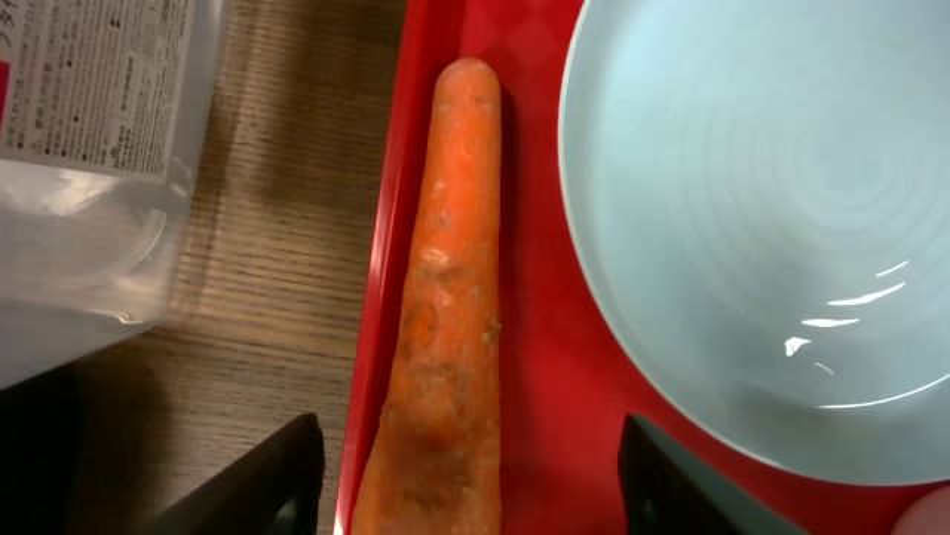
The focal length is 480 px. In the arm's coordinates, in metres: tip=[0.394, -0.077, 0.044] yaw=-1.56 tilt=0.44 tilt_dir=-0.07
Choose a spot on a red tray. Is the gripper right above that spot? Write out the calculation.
Red tray: pixel (575, 385)
Spot straight below the gripper: (468, 405)
Gap right in the picture ≈ 0.033 m
Gap up in the picture ≈ -0.003 m
Picture right, in the arm's axes = (cos(yaw), sin(yaw)) = (cos(-1.56), sin(-1.56)) = (0.011, -1.000)
Picture up, in the arm's axes = (-sin(yaw), cos(yaw)) = (1.000, 0.011)
Move = gap right × picture right + gap up × picture up = 0.033 × (0.011, -1.000) + (-0.003) × (1.000, 0.011) = (-0.003, -0.033) m
Goal = tip + move = (0.394, -0.077) + (-0.003, -0.033) = (0.391, -0.110) m
Length of the move = √((-0.003)² + (-0.033)²) = 0.033 m
Lined up (within 0.02 m)? 0.033 ≥ 0.02, so no
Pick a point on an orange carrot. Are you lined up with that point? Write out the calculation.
Orange carrot: pixel (431, 492)
Spot straight below the gripper: (468, 405)
Gap right in the picture ≈ -0.009 m
Gap up in the picture ≈ -0.020 m
Picture right, in the arm's axes = (cos(yaw), sin(yaw)) = (cos(-1.56), sin(-1.56)) = (0.011, -1.000)
Picture up, in the arm's axes = (-sin(yaw), cos(yaw)) = (1.000, 0.011)
Move = gap right × picture right + gap up × picture up = -0.009 × (0.011, -1.000) + (-0.020) × (1.000, 0.011) = (-0.020, 0.009) m
Goal = tip + move = (0.394, -0.077) + (-0.020, 0.009) = (0.374, -0.068) m
Length of the move = √((-0.020)² + 0.009²) = 0.022 m
Lined up (within 0.02 m)? 0.022 ≥ 0.02, so no
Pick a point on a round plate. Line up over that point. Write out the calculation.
Round plate: pixel (757, 109)
Spot straight below the gripper: (468, 405)
Gap right in the picture ≈ 0.087 m
Gap up in the picture ≈ 0.081 m
Picture right, in the arm's axes = (cos(yaw), sin(yaw)) = (cos(-1.56), sin(-1.56)) = (0.011, -1.000)
Picture up, in the arm's axes = (-sin(yaw), cos(yaw)) = (1.000, 0.011)
Move = gap right × picture right + gap up × picture up = 0.087 × (0.011, -1.000) + 0.081 × (1.000, 0.011) = (0.082, -0.086) m
Goal = tip + move = (0.394, -0.077) + (0.082, -0.086) = (0.476, -0.163) m
Length of the move = √(0.082² + (-0.086)²) = 0.119 m
Lined up before the move (within 0.02 m)? 0.119 ≥ 0.02, so no
